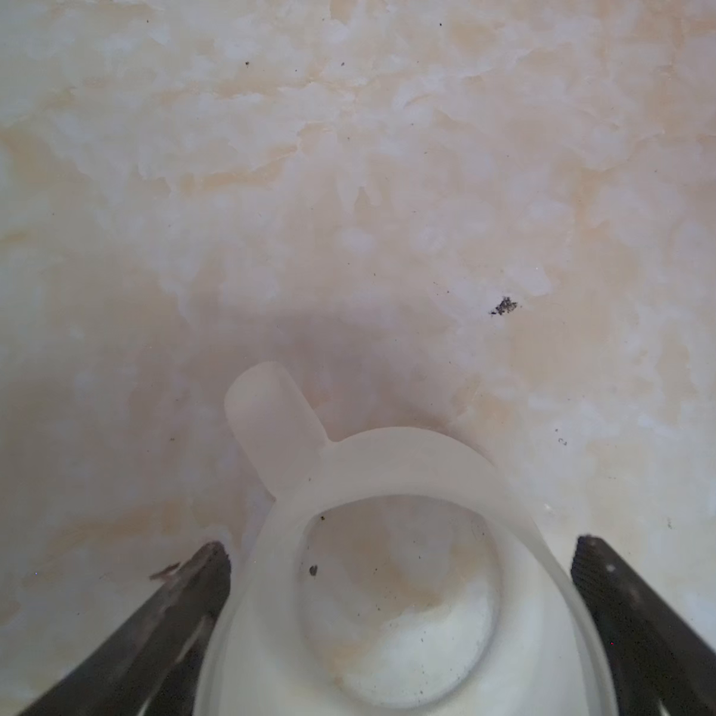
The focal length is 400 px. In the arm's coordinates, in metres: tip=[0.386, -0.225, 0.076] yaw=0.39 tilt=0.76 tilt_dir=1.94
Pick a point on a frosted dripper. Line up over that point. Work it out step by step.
Frosted dripper: at (393, 472)
Going straight down, the gripper lands at: (390, 532)
Gap right in the picture ≈ 0.002 m
Gap up in the picture ≈ 0.022 m
Picture right, in the arm's axes = (cos(yaw), sin(yaw)) = (cos(0.39), sin(0.39)) = (0.925, 0.380)
Picture up, in the arm's axes = (-sin(yaw), cos(yaw)) = (-0.380, 0.925)
Move = gap right × picture right + gap up × picture up = 0.002 × (0.925, 0.380) + 0.022 × (-0.380, 0.925) = (-0.007, 0.021) m
Target = tip + move = (0.386, -0.225) + (-0.007, 0.021) = (0.379, -0.204) m
Distance to move = √((-0.007)² + 0.021²) = 0.022 m
Lined up already (within 0.02 m)? 0.022 ≥ 0.02, so no
